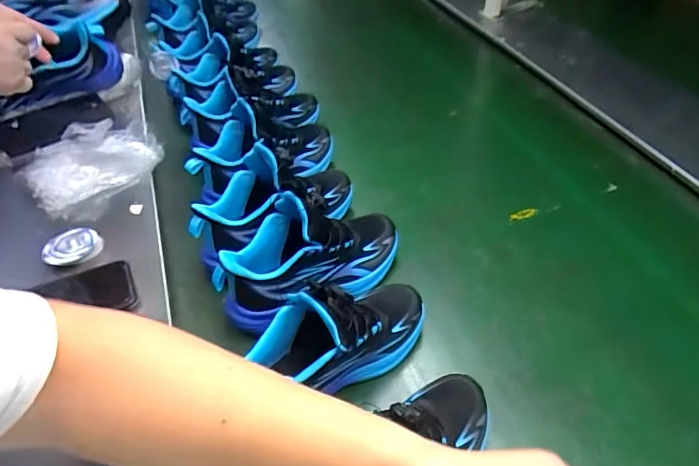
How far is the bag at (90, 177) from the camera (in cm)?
71.5
